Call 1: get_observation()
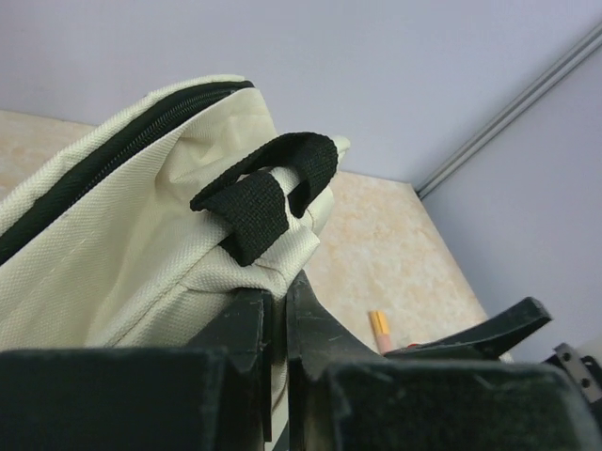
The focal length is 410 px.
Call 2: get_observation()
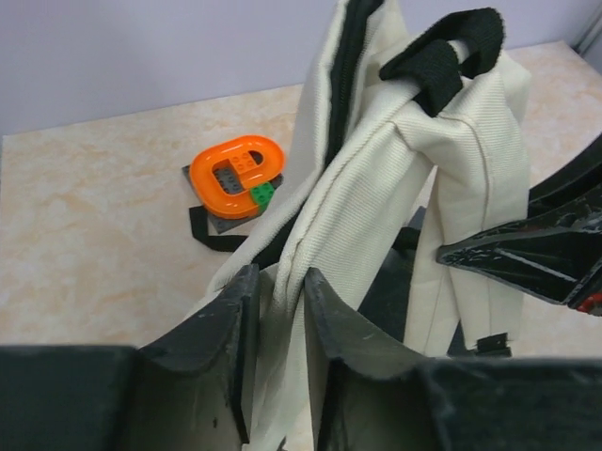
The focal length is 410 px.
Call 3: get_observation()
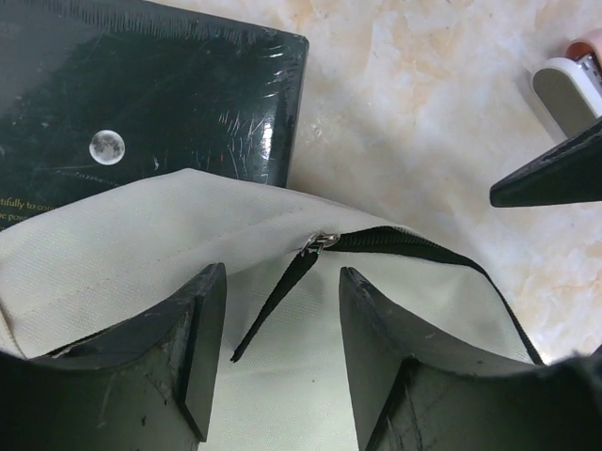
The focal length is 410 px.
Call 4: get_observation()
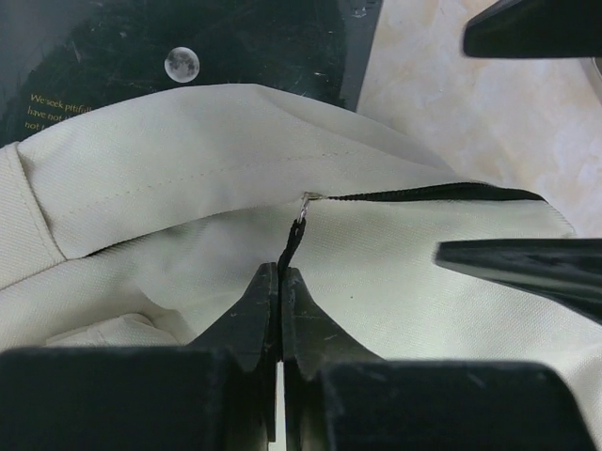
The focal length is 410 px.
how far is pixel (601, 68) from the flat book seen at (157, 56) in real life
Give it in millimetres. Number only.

250

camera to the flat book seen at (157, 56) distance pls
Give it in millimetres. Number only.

161

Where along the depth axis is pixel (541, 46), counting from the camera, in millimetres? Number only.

111

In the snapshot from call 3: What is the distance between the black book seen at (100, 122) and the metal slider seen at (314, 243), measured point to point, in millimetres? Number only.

102

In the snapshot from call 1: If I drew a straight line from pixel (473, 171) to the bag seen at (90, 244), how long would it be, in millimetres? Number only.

1030

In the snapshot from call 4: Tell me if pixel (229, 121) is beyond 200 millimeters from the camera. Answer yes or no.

no

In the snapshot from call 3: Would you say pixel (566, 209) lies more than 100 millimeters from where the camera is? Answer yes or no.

yes

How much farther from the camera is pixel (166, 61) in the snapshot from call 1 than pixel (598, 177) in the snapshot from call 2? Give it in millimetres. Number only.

350

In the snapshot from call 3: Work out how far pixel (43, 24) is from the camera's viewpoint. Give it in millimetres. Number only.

156

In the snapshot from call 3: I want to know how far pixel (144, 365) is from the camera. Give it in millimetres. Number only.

64

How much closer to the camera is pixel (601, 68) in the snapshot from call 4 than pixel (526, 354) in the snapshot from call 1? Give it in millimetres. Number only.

654

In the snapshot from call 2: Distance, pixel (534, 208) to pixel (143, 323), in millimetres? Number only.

423

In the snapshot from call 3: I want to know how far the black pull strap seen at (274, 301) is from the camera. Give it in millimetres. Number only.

150

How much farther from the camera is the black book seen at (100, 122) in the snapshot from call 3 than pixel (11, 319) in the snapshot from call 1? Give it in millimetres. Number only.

43

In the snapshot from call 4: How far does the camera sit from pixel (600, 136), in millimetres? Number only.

252

